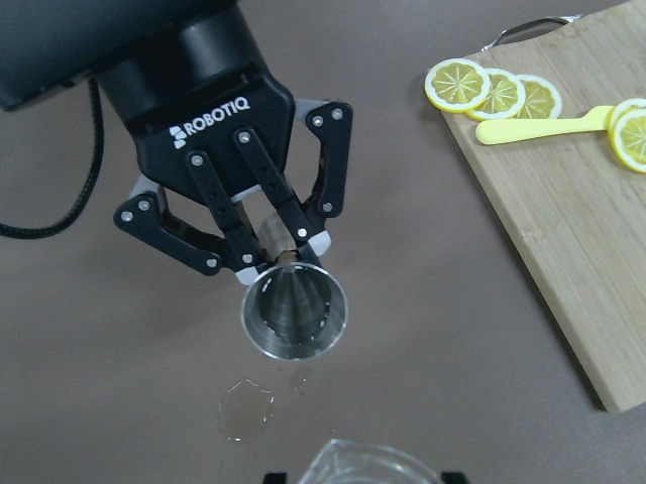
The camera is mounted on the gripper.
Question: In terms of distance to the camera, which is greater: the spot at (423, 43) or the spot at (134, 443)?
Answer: the spot at (423, 43)

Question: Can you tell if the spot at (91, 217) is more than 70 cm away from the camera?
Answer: no

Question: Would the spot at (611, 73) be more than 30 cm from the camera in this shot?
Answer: yes

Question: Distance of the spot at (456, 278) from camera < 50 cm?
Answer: yes

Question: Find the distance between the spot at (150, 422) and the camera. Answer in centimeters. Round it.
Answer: approximately 36 cm

